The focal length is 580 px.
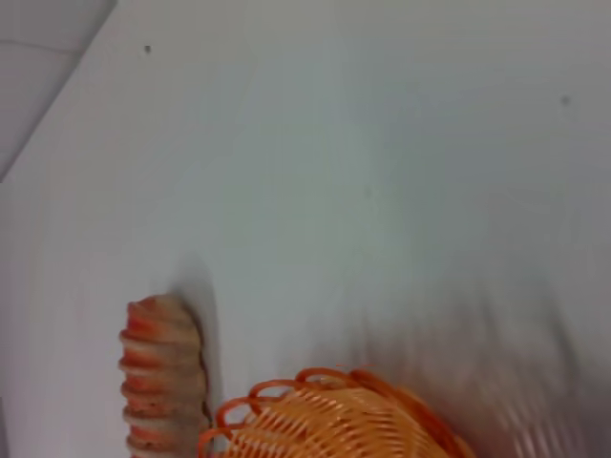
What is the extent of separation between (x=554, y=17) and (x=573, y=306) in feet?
0.314

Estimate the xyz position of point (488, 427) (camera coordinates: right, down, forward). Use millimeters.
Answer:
(65, 73, 216)

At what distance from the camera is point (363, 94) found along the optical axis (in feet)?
0.843

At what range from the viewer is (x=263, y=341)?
1.042 feet

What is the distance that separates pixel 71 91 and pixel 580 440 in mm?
484

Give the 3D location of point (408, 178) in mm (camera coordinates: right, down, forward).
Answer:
(40, -21, 240)

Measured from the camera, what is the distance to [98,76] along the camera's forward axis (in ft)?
1.547

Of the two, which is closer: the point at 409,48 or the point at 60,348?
the point at 409,48

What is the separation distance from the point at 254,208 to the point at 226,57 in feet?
0.296

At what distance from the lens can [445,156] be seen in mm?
226

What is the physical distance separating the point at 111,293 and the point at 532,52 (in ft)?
1.236

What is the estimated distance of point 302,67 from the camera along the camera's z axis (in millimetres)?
287

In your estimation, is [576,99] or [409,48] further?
[409,48]

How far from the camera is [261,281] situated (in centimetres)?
31.8

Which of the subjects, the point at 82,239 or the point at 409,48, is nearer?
the point at 409,48

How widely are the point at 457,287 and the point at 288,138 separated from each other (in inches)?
4.77

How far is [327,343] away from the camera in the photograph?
27.9cm

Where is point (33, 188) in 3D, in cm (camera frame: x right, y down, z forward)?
(-28.6, -4.3, 60.2)

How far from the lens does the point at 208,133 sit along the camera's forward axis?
0.353 metres

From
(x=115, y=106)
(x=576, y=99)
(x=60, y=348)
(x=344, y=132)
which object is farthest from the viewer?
(x=60, y=348)

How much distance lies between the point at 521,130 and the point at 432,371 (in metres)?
0.100

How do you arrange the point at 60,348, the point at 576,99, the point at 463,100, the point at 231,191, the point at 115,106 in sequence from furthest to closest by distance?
the point at 60,348, the point at 115,106, the point at 231,191, the point at 463,100, the point at 576,99

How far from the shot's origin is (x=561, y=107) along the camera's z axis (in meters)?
0.192
